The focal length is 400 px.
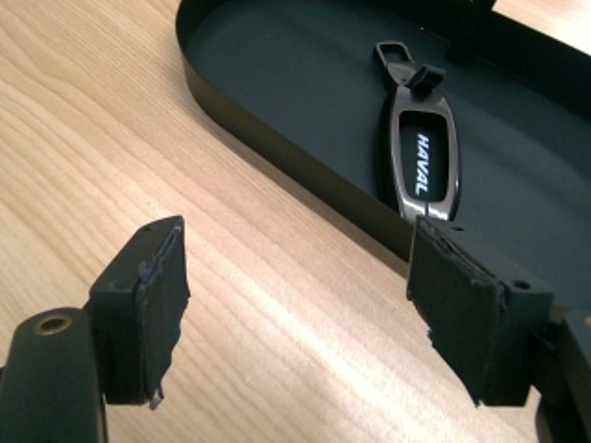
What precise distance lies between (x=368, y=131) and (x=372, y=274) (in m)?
0.086

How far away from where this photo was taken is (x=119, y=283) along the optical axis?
6.7 cm

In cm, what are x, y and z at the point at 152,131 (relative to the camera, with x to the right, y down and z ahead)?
(-8.2, -5.1, 22.3)

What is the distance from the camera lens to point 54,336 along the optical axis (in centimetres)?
6.0

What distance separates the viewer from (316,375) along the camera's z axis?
171mm

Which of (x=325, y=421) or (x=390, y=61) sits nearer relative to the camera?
(x=325, y=421)

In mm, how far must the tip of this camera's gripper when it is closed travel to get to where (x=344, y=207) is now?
92

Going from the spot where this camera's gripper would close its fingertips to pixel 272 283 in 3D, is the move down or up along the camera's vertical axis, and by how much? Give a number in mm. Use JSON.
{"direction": "down", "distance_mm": 22}

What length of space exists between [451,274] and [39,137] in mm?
227

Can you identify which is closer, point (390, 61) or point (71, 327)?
point (71, 327)

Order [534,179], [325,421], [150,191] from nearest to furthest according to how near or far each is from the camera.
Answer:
[325,421] < [150,191] < [534,179]

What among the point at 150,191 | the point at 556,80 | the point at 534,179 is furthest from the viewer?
the point at 556,80

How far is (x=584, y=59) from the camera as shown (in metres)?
0.232

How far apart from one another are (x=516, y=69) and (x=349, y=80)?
4.04 inches

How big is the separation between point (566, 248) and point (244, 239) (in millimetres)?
159

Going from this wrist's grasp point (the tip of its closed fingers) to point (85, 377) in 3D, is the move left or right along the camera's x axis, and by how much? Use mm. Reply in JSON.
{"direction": "left", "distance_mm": 28}

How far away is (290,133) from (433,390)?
0.146 meters

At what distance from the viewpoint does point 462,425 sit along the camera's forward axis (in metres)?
0.167

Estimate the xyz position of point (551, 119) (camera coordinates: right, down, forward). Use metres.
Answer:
(0.150, -0.061, 0.248)

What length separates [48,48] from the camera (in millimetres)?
248

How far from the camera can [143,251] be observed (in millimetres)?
79

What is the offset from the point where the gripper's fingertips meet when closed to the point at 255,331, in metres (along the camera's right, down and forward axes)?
(-0.017, 0.042, 0.064)

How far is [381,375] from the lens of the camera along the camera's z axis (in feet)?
0.568

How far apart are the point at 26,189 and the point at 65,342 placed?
0.180m

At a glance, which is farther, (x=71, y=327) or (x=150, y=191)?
(x=150, y=191)

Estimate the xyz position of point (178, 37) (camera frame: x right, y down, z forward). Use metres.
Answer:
(-0.067, -0.105, 0.223)

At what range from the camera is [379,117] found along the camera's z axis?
0.787 feet
